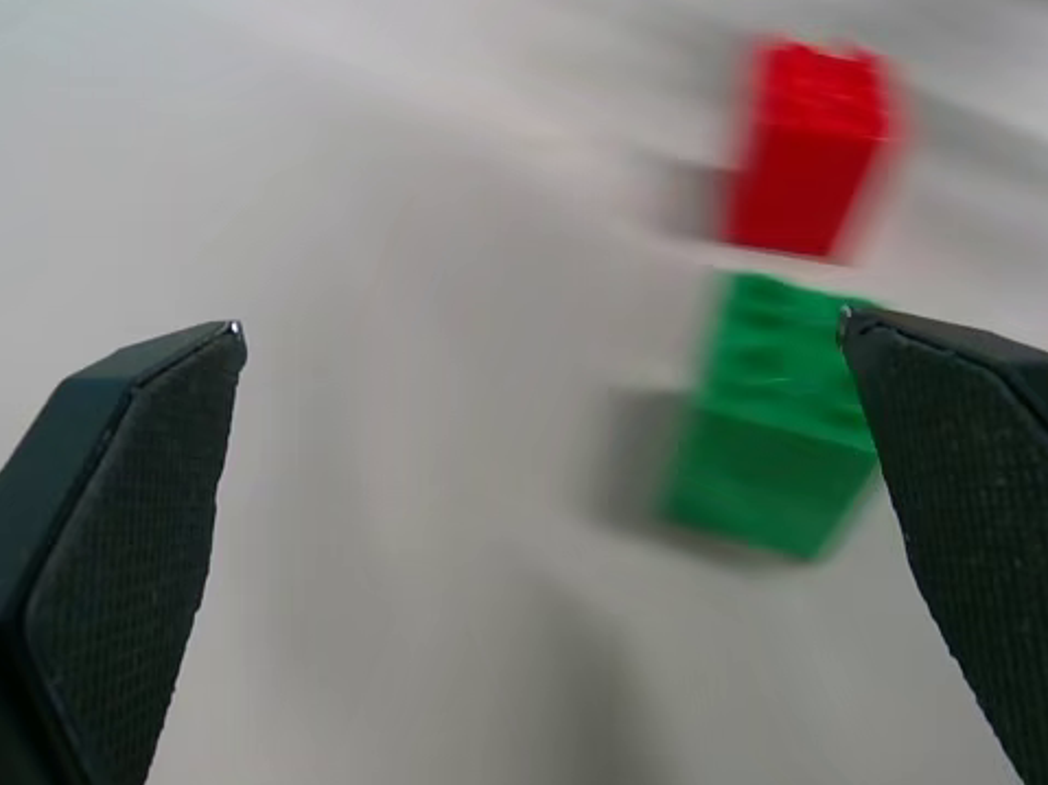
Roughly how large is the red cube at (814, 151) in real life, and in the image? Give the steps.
Real size ≈ 4.6 cm
Edges: (794, 251), (835, 54)
Apparent size = √((835 - 794)² + (251 - 54)²) = 201 px
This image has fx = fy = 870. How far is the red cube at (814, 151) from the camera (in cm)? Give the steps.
Distance = focal length × real size / apparent size = 870 × 4.6 / 201 = 19.9 cm
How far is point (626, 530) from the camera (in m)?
0.146
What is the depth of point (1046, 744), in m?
0.067
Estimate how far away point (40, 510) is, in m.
0.062
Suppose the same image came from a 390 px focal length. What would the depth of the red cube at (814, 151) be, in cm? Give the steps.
Distance = focal length × real size / apparent size = 390 × 4.6 / 201 = 8.9 cm
